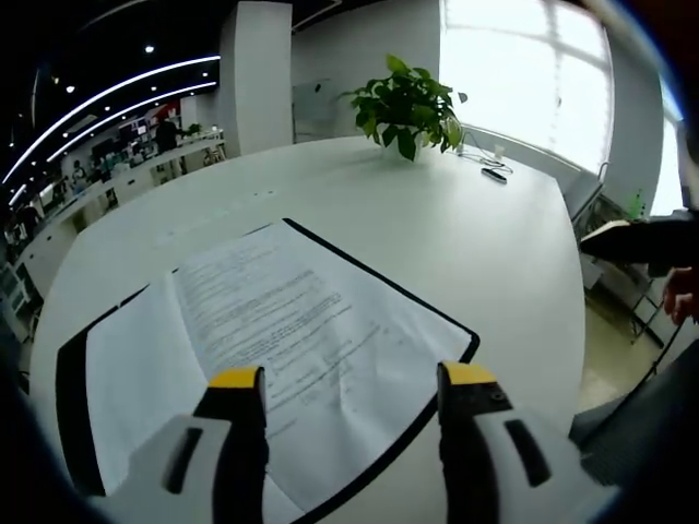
(1) Give me the range from the camera to the open folder at (318, 317). (in cm) Number only.
Solution: 19.3
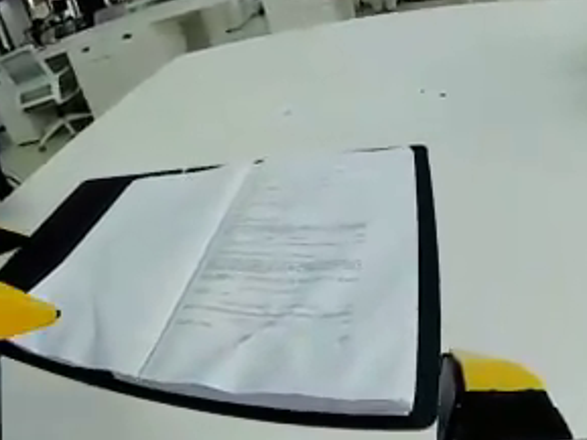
(2) Give me the range from the camera to the folder at (427, 288). (in cm) Number only.
Solution: 30.1
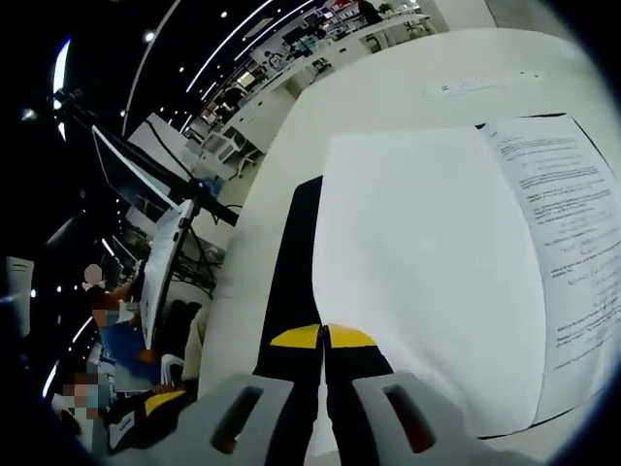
(3) Give me the range from the camera to the surface at (423, 216). (in cm) Number only.
Solution: 17.4
